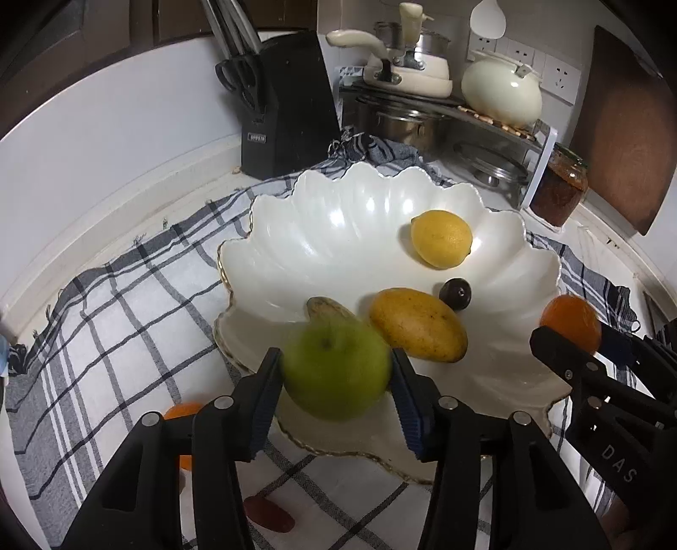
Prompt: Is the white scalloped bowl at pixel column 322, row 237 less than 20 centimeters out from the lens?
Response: no

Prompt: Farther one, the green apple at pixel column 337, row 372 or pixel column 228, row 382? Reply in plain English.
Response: From the camera's viewpoint, the farther of the green apple at pixel column 337, row 372 and pixel column 228, row 382 is pixel column 228, row 382.

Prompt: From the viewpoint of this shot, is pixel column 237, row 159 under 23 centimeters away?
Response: no

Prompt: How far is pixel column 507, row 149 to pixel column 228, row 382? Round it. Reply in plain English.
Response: Going straight from pixel column 507, row 149 to pixel column 228, row 382 covers 66 centimeters.

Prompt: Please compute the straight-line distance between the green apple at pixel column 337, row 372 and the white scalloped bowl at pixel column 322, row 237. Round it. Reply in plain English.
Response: The green apple at pixel column 337, row 372 and the white scalloped bowl at pixel column 322, row 237 sit about 18 centimeters from each other.

